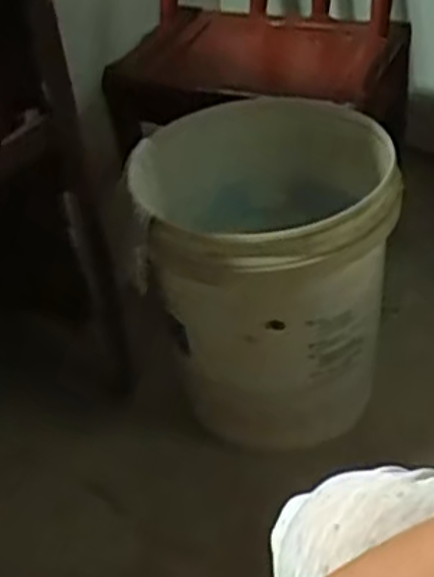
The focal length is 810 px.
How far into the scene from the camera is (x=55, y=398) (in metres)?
1.039

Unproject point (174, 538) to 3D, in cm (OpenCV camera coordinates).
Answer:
(-4.6, 26.9, 84.7)

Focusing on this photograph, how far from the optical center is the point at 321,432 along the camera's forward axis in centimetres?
98.2

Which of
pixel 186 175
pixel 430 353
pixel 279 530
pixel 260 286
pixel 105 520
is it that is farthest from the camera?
pixel 430 353

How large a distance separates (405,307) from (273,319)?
14.64 inches

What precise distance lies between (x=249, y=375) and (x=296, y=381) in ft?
0.193

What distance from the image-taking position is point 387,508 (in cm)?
37.2

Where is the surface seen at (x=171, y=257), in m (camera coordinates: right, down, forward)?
(-0.044, -0.029, 0.798)

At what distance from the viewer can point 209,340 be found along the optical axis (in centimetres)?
87.2

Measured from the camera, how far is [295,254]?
30.09 inches

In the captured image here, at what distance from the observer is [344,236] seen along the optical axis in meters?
0.773

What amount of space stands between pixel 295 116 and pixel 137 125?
12.26 inches

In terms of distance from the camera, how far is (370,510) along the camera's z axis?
374 millimetres

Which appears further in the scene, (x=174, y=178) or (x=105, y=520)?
(x=174, y=178)

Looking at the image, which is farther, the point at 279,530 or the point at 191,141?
the point at 191,141

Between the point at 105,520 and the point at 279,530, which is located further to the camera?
the point at 105,520

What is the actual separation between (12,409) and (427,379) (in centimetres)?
57.3

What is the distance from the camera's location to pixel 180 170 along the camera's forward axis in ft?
3.350

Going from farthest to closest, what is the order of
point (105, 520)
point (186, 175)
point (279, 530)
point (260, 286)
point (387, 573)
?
point (186, 175) > point (105, 520) > point (260, 286) > point (279, 530) > point (387, 573)

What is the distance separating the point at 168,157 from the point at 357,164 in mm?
234

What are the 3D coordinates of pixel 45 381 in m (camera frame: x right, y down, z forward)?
(-0.222, 0.121, 1.050)

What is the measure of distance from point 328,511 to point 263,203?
0.681 metres

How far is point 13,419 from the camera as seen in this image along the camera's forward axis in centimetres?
106.1
